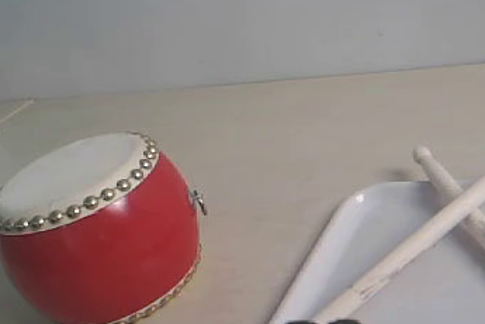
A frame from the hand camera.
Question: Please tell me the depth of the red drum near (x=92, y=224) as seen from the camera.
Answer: Estimated at 439 millimetres.

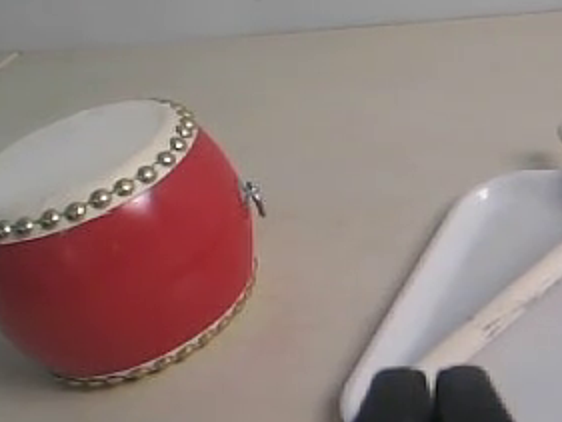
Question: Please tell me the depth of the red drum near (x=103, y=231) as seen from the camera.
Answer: Estimated at 439 millimetres.

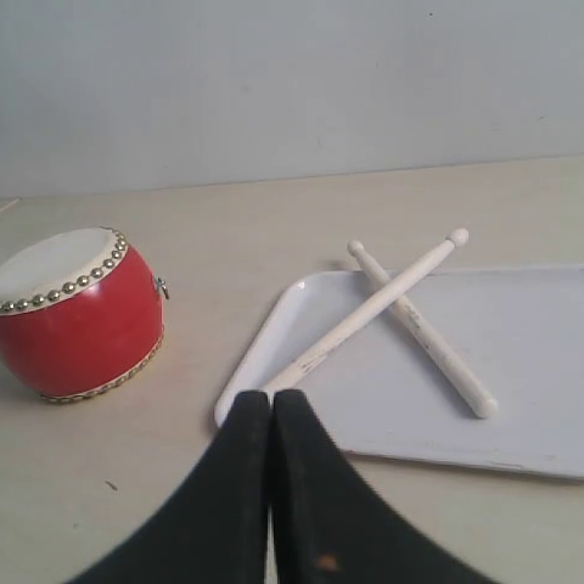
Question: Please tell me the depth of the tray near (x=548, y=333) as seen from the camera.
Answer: Estimated at 408 millimetres.

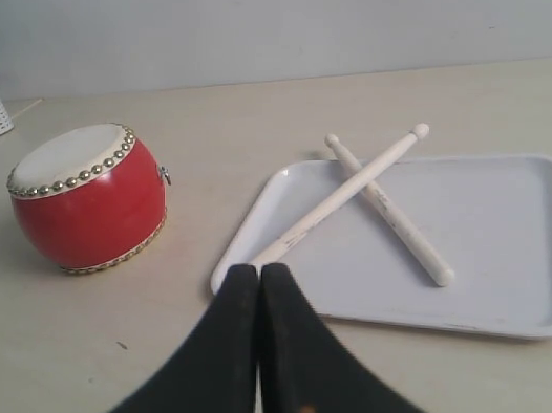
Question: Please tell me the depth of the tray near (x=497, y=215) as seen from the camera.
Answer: Estimated at 406 millimetres.

